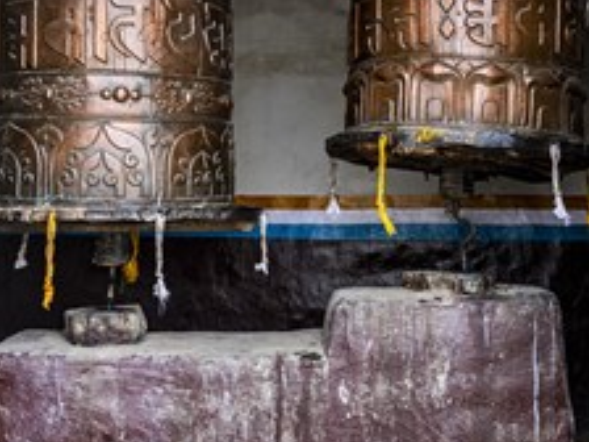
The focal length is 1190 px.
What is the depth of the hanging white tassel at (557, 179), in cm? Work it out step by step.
Edge pixels: (551, 143), (562, 224)
Real size ≈ 31.5 cm
Size in the image = √((562 - 551)² + (224 - 143)²) = 82 px
Distance = focal length × real size / size in the image = 1190 × 31.5 / 82 = 457.1 cm
